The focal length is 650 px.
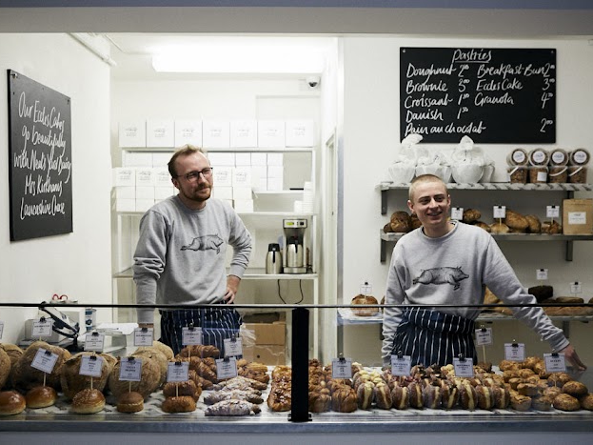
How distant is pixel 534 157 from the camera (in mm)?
4317

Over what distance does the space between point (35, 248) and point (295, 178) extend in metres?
3.77

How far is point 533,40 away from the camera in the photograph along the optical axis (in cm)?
443

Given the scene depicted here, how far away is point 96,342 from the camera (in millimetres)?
2037

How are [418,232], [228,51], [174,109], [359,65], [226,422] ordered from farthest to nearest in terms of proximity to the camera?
[174,109] → [228,51] → [359,65] → [418,232] → [226,422]

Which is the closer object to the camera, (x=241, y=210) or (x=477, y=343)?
(x=477, y=343)

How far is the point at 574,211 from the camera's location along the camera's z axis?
14.1ft

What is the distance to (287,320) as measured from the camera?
2.00m

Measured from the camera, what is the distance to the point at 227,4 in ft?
7.01

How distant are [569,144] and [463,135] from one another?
0.74 meters

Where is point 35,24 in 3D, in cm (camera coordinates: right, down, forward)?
(-92, -70, 230)

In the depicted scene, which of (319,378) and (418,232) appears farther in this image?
(418,232)

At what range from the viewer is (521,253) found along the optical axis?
4551mm

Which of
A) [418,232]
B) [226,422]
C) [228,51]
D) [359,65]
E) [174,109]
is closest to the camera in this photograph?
[226,422]

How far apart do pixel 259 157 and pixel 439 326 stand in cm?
412

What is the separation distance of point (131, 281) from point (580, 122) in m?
4.38

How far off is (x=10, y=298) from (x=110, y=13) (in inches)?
68.3

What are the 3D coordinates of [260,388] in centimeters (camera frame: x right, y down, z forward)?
(-12, 53, 207)

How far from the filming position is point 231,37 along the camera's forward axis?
4.99 m

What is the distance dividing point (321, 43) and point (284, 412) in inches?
150

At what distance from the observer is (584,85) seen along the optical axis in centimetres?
450

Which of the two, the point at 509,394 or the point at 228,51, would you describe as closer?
the point at 509,394

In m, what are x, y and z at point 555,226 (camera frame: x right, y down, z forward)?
(1.70, 0.03, 4.31)
